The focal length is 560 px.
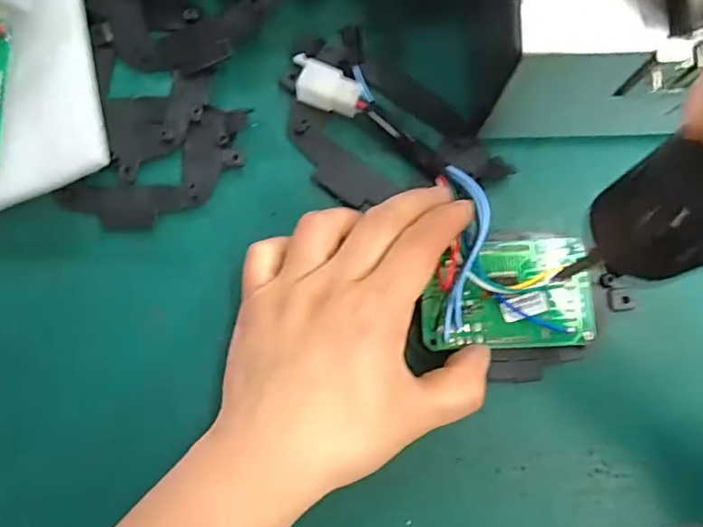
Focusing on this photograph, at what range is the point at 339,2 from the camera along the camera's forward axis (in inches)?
11.80

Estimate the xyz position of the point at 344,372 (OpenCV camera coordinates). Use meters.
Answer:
(-0.003, 0.042, 0.214)

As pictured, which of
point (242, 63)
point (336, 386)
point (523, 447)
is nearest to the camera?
point (336, 386)

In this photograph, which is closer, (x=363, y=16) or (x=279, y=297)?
(x=279, y=297)

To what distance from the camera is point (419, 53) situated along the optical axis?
0.300m

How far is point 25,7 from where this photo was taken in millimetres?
262

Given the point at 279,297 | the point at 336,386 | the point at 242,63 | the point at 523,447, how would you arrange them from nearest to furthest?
the point at 336,386
the point at 279,297
the point at 523,447
the point at 242,63

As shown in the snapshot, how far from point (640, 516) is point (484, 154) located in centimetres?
18.1

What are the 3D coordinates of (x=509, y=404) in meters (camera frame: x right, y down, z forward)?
(0.073, 0.066, 0.267)

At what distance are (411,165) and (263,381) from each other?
0.133 meters

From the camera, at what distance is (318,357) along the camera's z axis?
21.7 cm

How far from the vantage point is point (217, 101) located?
11.32 inches

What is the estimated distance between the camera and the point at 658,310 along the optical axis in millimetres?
269

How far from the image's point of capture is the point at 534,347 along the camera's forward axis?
0.265 metres

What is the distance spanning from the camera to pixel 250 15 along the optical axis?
11.16 inches

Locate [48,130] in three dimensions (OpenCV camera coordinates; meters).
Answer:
(-0.146, -0.064, 0.256)

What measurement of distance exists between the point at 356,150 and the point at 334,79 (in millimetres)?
35

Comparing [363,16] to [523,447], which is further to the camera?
[363,16]

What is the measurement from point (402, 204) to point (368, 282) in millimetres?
42

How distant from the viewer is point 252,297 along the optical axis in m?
0.246

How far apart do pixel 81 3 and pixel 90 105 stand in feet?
0.171

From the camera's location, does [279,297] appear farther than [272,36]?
No
